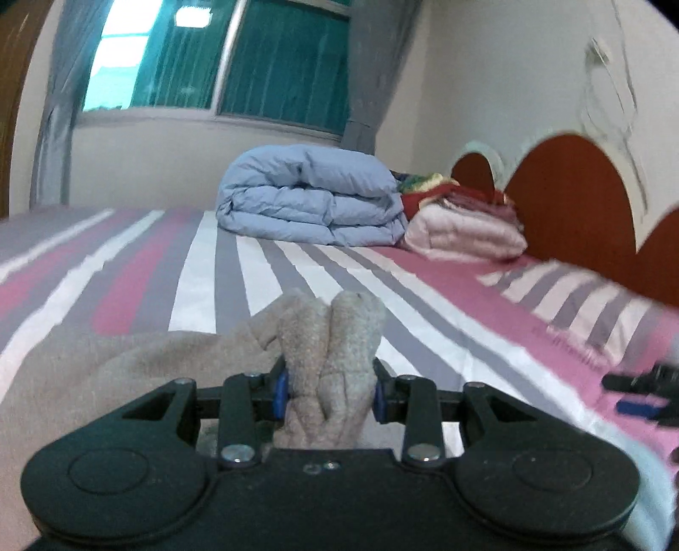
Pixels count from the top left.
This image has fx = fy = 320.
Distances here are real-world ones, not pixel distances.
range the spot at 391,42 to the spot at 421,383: 2.07 meters
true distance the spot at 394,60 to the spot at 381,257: 1.52 meters
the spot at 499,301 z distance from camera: 0.64 meters
